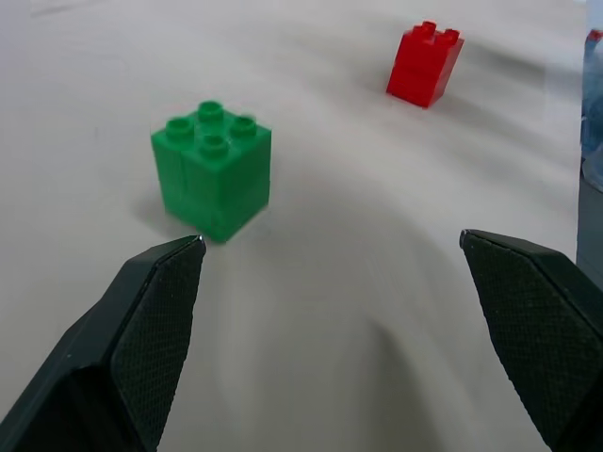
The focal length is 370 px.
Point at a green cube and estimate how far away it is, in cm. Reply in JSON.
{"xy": [210, 169], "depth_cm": 12.1}
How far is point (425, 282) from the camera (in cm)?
13.9
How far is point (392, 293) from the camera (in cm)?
13.4
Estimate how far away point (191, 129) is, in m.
0.129
